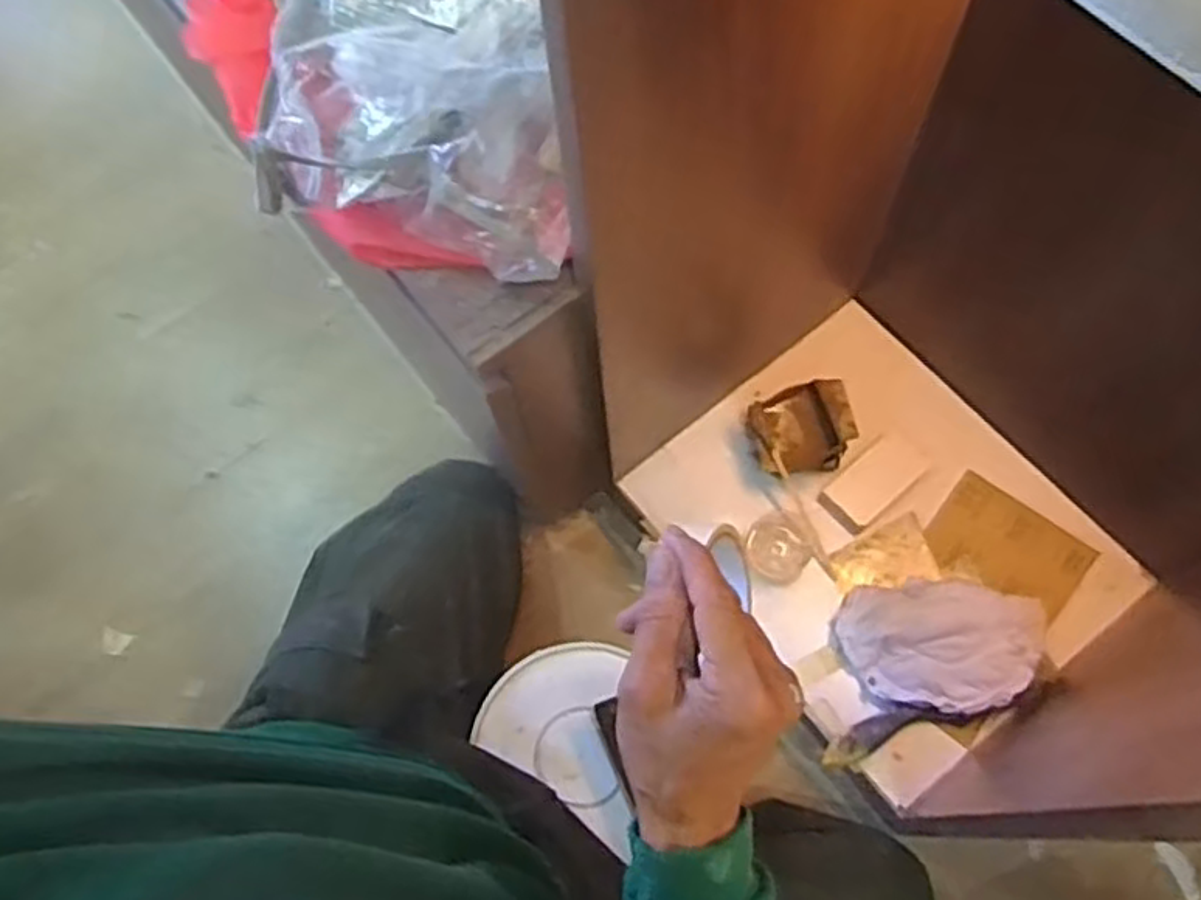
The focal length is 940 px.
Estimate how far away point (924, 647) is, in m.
0.807
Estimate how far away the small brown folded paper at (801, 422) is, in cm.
91.5
